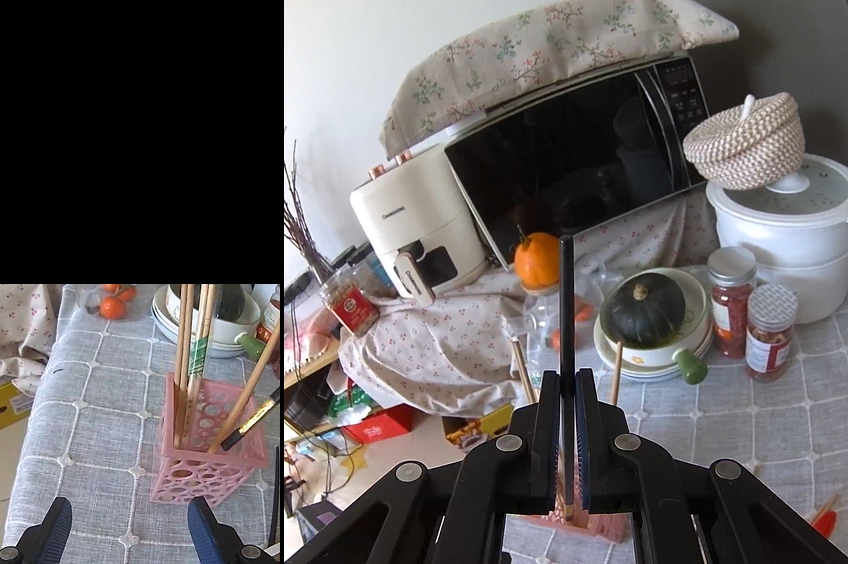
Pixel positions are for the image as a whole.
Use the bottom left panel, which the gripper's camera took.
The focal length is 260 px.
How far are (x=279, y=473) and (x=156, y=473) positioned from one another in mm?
158

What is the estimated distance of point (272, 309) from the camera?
0.333m

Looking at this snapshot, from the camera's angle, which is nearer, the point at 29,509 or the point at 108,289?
the point at 29,509

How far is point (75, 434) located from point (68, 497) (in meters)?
0.071

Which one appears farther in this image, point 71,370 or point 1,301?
point 1,301

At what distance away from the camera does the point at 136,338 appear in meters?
0.377

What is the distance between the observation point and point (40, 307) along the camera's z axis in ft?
1.452

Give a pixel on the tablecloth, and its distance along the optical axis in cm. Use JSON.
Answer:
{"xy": [97, 422], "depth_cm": 28.2}

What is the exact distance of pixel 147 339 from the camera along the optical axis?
37.8 centimetres

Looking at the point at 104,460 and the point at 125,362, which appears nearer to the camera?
the point at 104,460

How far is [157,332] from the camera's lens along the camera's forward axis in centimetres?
39.3

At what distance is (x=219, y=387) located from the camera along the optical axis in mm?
207

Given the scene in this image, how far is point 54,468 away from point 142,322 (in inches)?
10.98

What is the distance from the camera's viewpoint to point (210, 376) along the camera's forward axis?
1.163 ft

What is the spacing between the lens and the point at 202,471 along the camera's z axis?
0.607 ft

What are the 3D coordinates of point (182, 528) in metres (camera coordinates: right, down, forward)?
(0.041, 0.099, 0.230)

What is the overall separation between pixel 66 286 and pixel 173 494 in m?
0.423

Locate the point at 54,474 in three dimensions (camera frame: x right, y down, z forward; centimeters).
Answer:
(-8.5, 4.9, 24.2)

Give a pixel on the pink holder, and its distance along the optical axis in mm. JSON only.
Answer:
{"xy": [206, 456], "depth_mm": 167}
